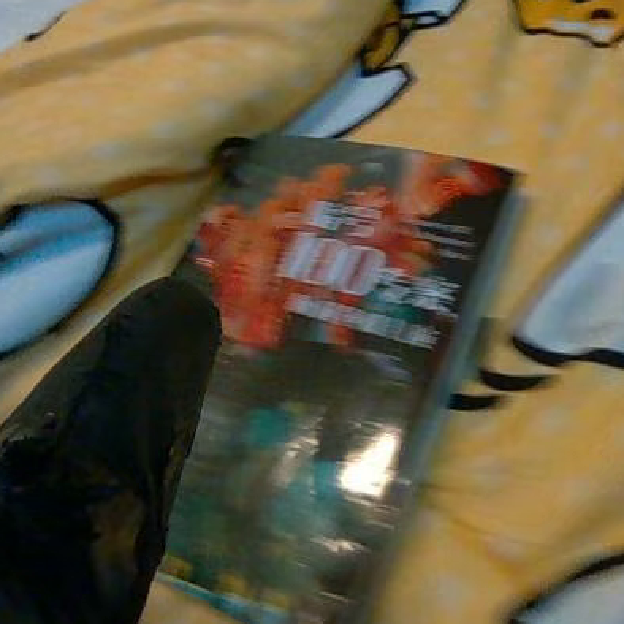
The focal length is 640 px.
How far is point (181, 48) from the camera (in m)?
0.32
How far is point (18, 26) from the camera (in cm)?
50.9
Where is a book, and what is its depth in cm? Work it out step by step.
Location: (341, 390)
Endpoints: (226, 611), (384, 148)
Span in the image = √((384 - 226)² + (611 - 148)²) = 489 px
Physical span ≈ 19.2 cm
Depth = focal length · physical span / span in the image = 640 · 19.2 / 489 = 25.1 cm
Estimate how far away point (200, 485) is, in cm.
23.2
